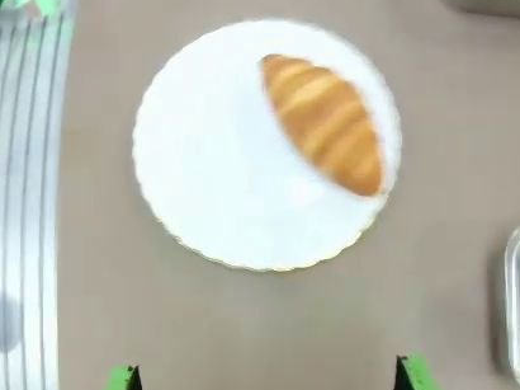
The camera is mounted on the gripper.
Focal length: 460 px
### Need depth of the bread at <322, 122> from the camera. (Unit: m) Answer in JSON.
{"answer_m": 0.335}

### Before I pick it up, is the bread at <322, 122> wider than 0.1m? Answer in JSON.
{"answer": false}

